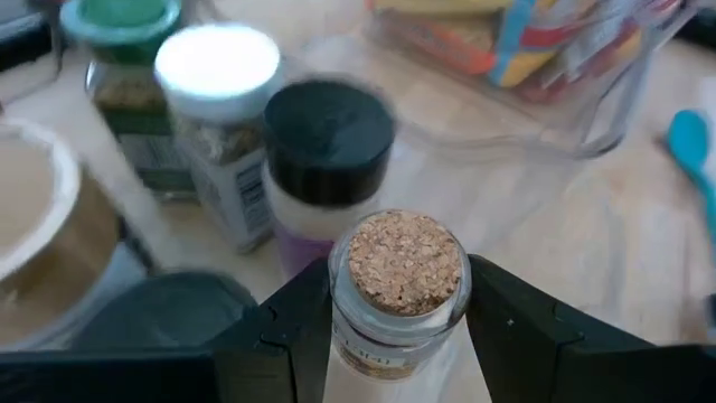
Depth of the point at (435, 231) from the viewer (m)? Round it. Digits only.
0.09
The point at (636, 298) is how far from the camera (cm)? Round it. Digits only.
23
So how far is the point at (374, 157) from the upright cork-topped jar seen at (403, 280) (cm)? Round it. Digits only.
5
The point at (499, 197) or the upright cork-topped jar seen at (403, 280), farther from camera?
point at (499, 197)
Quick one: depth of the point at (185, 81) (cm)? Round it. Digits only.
13
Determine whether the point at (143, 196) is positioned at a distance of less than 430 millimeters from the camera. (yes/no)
yes
